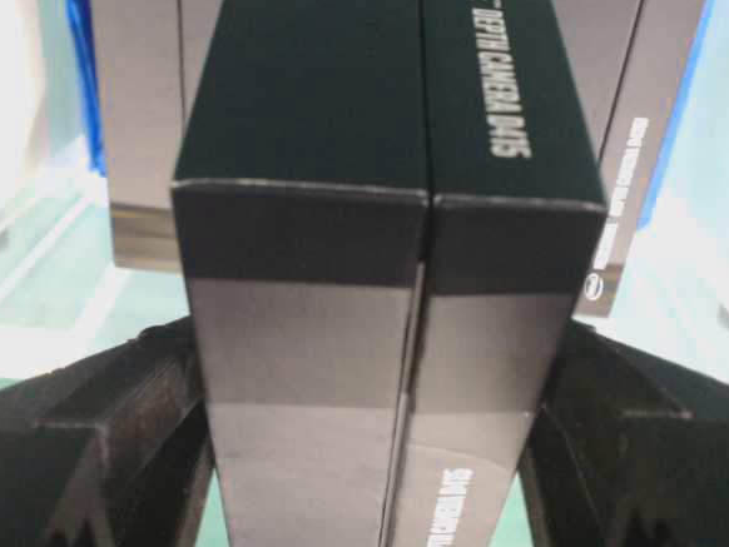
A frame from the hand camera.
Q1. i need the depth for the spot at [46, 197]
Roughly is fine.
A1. 14 inches.

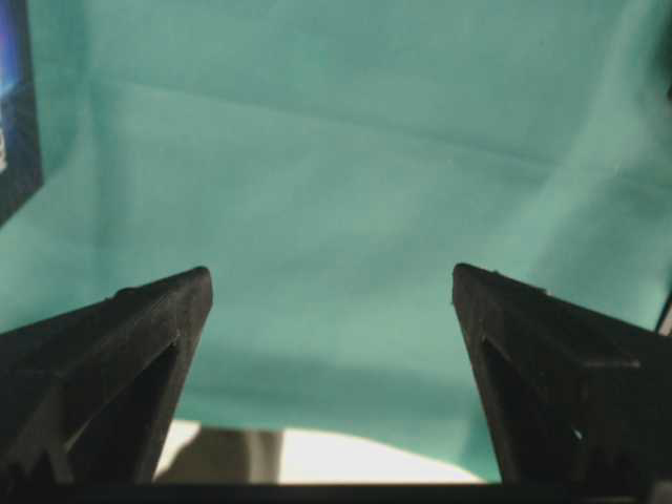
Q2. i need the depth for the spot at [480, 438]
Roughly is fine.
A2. 19 inches.

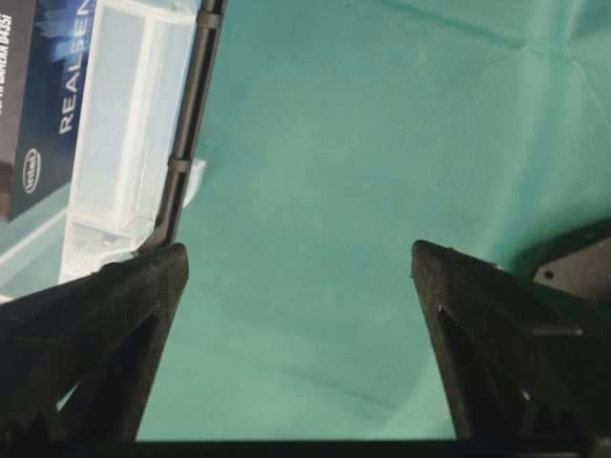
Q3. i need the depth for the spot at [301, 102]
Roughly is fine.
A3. 14 inches.

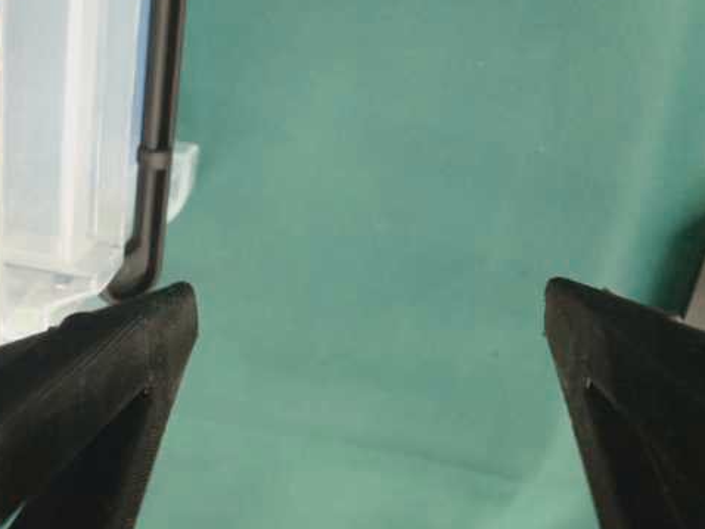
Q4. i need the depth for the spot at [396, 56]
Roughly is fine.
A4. 14 inches.

